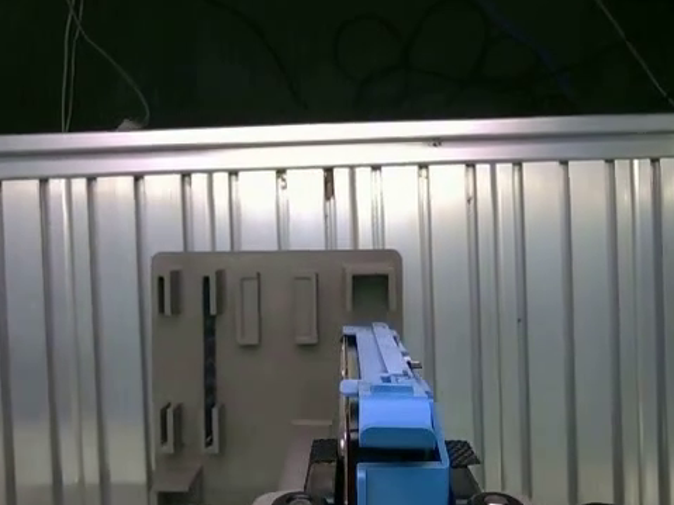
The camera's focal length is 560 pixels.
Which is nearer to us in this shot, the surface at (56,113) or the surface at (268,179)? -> The surface at (268,179)
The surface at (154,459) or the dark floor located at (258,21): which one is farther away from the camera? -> The dark floor located at (258,21)
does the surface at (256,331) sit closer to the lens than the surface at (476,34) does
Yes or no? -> Yes
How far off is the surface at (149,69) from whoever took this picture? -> 1.32m
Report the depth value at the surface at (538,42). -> 1.30m
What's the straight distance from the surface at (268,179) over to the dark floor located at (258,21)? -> 0.97m
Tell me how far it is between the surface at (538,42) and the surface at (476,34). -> 0.15m
